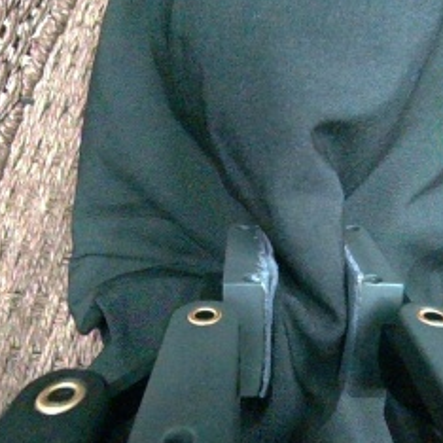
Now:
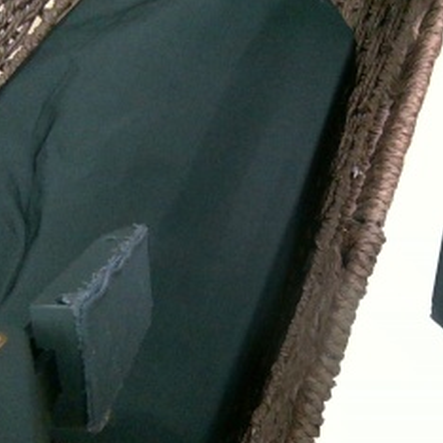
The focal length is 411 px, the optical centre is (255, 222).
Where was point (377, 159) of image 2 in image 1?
moved
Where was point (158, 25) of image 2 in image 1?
out of view
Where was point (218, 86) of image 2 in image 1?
hidden
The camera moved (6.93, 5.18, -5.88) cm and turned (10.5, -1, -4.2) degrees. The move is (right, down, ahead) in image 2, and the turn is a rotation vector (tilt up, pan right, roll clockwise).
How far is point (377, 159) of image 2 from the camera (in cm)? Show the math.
Match in image 1: it moved, so can't triangulate
Depth by eye ≈ 14.5 cm
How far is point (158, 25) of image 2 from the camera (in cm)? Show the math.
Match in image 1: out of view, so can't triangulate
Depth by eye ≈ 23.4 cm
